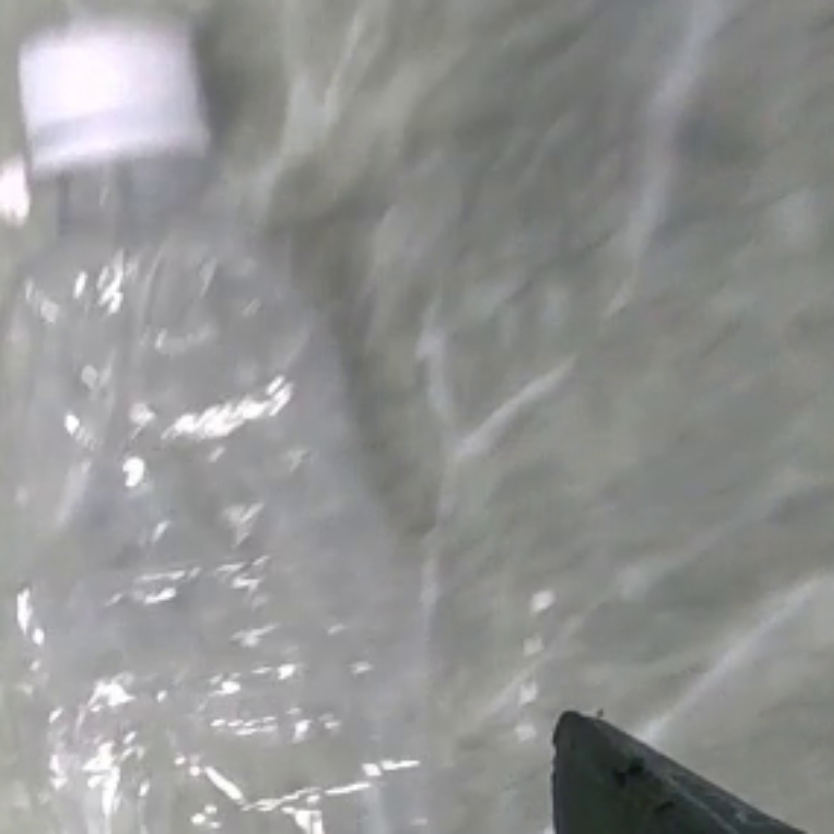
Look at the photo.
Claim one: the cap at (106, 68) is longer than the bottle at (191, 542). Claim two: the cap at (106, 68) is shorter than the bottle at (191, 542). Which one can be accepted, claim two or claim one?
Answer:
claim two
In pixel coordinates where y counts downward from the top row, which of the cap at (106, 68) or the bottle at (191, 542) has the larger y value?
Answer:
the bottle
